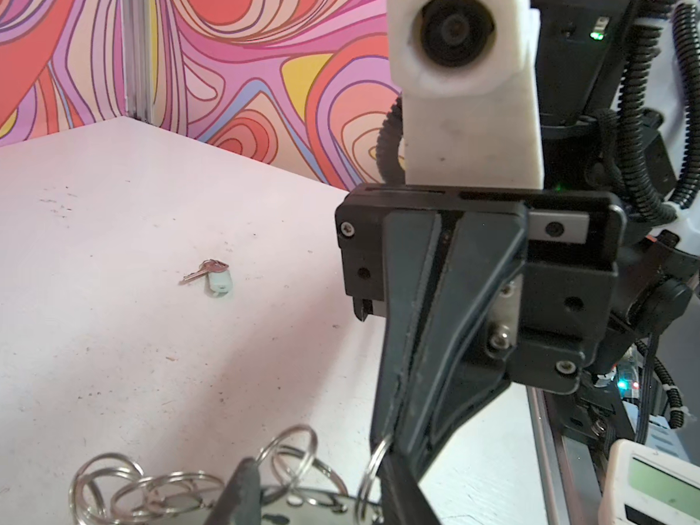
Determine the axial distance between the fingertips and the loose key near (211, 276). Measure in centimetres.
about 28.8 centimeters

Checking alignment with the loose key near (211, 276): does the arm go left or right?
left

